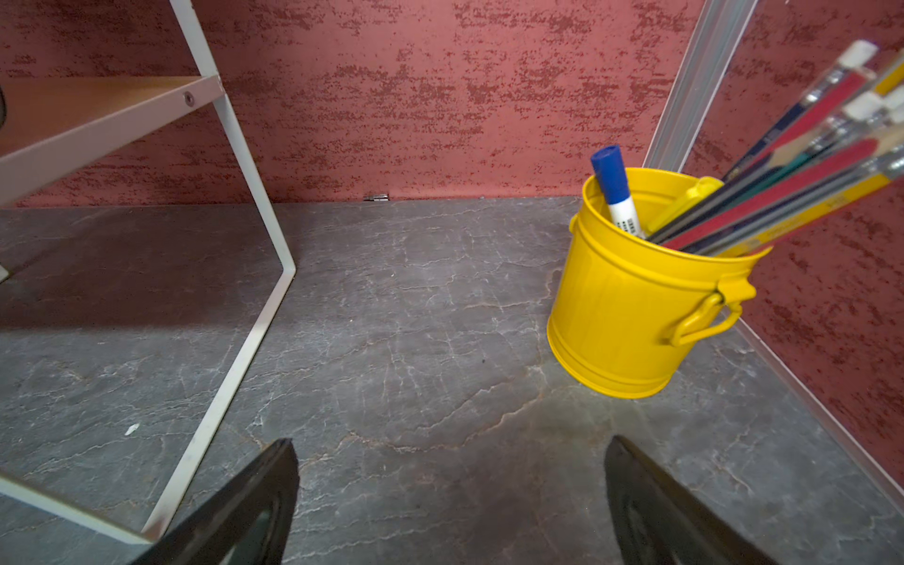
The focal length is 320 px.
[INFO] lateral correction for the pen cup at pixel column 641, row 297: right by 104 millimetres
[INFO] the pen cup at pixel column 641, row 297 along-axis offset from the jaw tips: 86 millimetres
